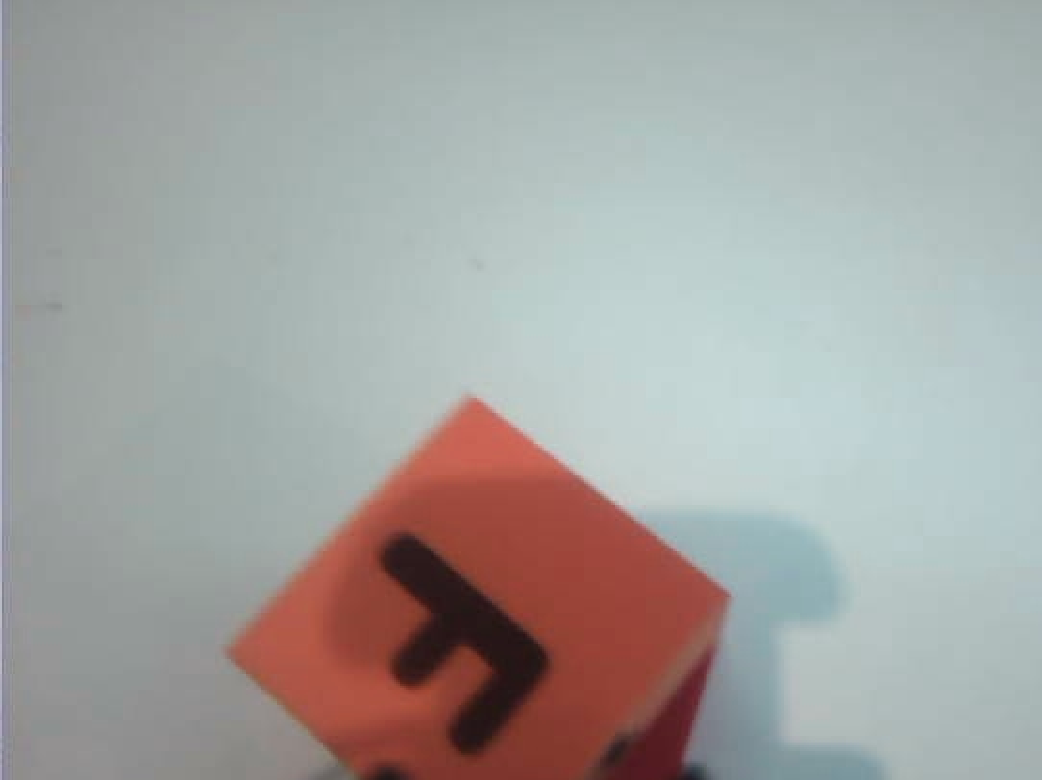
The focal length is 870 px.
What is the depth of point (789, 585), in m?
0.219
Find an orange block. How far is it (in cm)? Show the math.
Position in the image: (489, 633)
Opposite edges: (366, 774), (616, 507)
Span in pixels = √((616 − 366)² + (774 − 507)²) = 366 px
Actual span ≈ 4.8 cm
Depth = focal length × actual span / span in pixels = 870 × 4.8 / 366 = 11.4 cm
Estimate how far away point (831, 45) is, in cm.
27.2
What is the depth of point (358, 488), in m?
0.235
